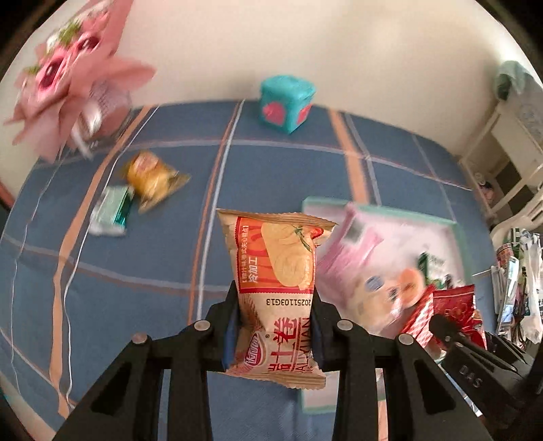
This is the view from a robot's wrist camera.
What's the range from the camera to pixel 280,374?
Roughly 88 mm
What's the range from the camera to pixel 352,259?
Roughly 199 mm
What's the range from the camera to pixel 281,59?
Roughly 304 mm
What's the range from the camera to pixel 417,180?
Roughly 322 mm
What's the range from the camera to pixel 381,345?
Roughly 66 mm
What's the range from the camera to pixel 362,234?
Roughly 213 mm
